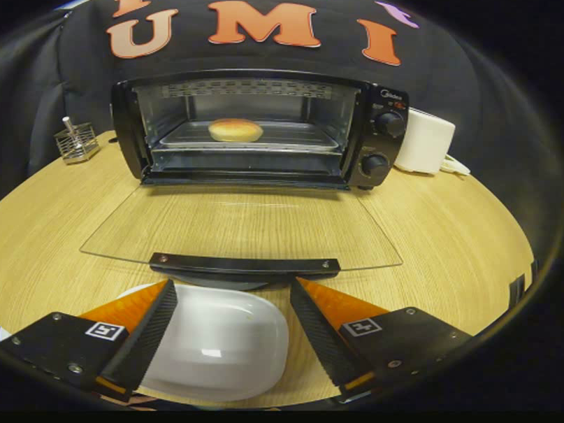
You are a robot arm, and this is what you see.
the white plate @ x=222, y=344 depth value - 142 millimeters
the black toaster oven @ x=379, y=145 depth value - 271 millimeters
the dark handle @ x=244, y=266 depth value - 176 millimeters
point x=262, y=176 depth value - 310 millimeters
